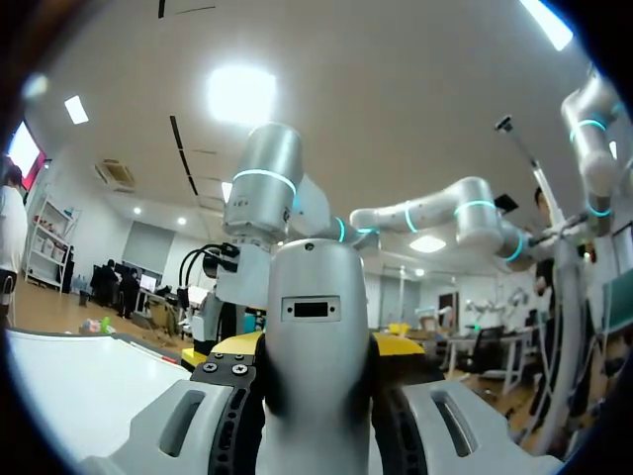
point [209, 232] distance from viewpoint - 173.8in
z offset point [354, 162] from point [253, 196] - 78.9in
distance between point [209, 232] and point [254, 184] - 192.1in
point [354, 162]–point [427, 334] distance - 134.7in
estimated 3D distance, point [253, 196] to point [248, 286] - 4.4in
